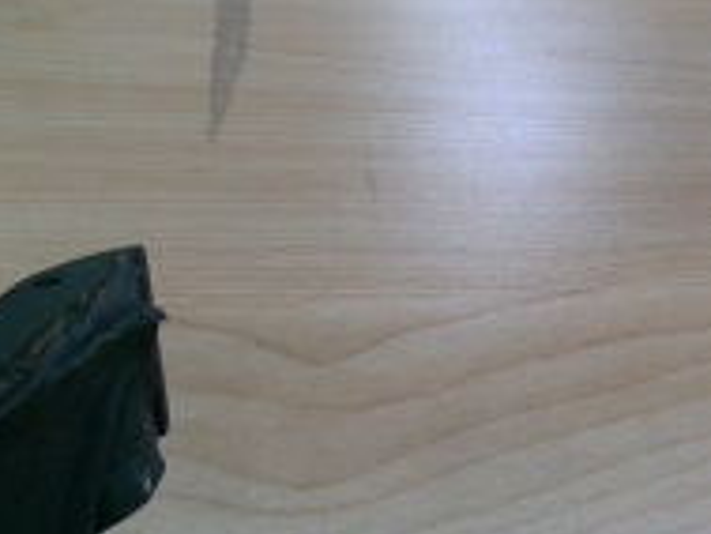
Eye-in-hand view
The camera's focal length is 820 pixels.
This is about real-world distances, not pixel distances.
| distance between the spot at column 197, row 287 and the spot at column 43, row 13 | 11.0 centimeters |
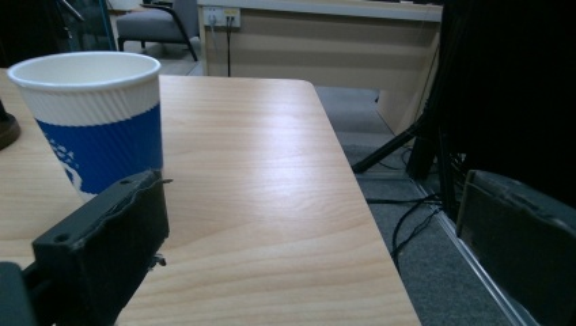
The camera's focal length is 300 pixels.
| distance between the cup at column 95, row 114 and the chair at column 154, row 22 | 326.8 centimeters |
